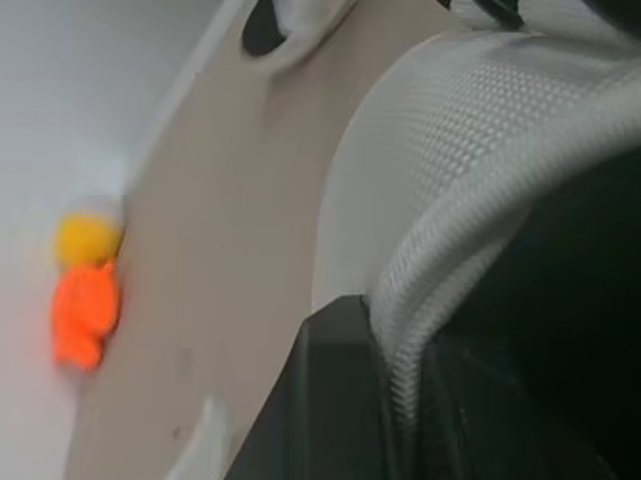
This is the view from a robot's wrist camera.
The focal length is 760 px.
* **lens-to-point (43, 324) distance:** 0.708m.
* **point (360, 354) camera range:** 0.074m.
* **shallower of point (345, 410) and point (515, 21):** Point (345, 410).
